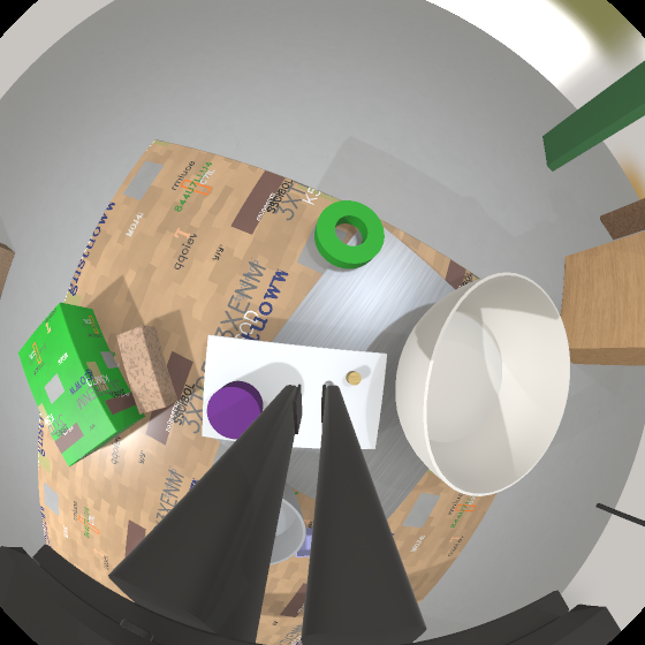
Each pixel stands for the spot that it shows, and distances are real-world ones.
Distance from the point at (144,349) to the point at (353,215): 22.8 cm
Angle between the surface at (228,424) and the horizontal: 0 deg
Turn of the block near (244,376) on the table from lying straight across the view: 6 deg
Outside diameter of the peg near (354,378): 1.1 cm
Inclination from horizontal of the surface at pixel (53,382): 0 deg
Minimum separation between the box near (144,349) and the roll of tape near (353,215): 17.8 cm
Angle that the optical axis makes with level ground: 81 deg
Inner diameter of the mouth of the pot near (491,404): 18.9 cm
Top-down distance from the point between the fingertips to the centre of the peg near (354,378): 4.3 cm
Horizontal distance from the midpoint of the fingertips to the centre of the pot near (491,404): 17.4 cm
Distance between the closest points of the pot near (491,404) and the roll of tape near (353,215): 7.0 cm
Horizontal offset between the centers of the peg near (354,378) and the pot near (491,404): 13.1 cm
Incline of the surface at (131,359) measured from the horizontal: 0 deg
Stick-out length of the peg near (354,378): 0.9 cm
